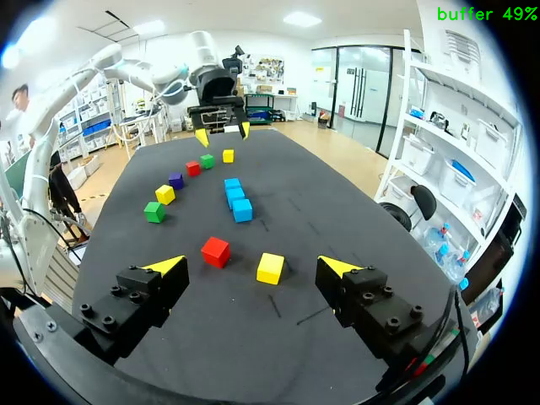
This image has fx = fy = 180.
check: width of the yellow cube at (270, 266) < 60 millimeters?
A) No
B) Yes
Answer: B
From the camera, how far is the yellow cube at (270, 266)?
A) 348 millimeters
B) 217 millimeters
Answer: B
